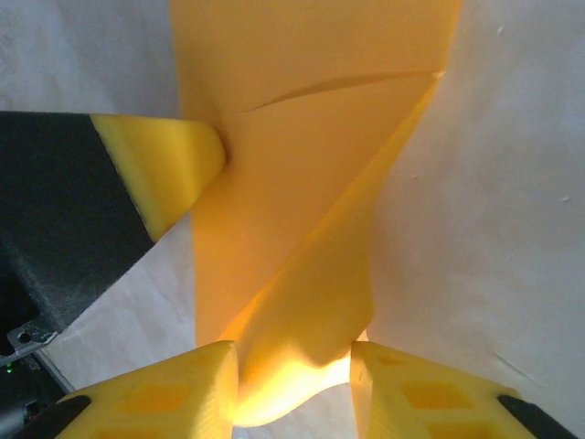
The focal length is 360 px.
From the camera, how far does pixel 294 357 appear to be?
10.0 centimetres

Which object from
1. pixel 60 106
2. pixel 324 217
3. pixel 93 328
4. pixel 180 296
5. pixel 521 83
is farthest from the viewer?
pixel 93 328

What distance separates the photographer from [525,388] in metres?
0.078

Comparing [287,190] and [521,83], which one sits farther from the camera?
[287,190]

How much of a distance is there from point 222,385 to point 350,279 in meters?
0.043

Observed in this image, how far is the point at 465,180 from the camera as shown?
0.078 metres

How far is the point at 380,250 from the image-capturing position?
0.307 feet

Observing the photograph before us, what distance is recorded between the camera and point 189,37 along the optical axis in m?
0.125

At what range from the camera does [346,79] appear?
9.1cm

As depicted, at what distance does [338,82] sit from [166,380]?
8.0 cm

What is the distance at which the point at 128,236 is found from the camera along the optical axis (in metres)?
0.094

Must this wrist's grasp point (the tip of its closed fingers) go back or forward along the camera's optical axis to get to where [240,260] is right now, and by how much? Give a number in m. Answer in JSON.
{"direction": "forward", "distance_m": 0.034}

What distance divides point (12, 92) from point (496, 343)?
309 millimetres

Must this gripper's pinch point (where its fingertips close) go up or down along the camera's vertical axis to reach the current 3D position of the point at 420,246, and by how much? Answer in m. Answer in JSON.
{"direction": "up", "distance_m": 0.030}

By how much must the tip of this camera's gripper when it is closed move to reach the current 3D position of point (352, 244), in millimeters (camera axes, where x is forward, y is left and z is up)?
(4, -16, 30)

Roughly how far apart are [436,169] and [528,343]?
0.138ft

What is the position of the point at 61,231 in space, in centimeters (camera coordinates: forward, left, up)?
(8.7, 5.6, -0.2)

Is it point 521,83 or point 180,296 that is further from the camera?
point 180,296

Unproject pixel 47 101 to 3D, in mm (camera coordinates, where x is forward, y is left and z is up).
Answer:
(209, 144, 72)

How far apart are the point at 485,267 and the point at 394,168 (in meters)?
0.030

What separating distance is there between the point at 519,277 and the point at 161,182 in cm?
8.9

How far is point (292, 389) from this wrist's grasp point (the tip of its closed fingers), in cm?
1.3

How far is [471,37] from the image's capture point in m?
0.073

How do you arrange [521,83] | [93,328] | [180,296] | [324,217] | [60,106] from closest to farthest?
[521,83] < [324,217] < [180,296] < [60,106] < [93,328]

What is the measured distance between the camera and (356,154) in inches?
3.66

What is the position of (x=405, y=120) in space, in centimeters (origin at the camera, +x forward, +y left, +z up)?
(8.4, -2.6, 2.4)

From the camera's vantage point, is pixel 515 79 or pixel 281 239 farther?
pixel 281 239
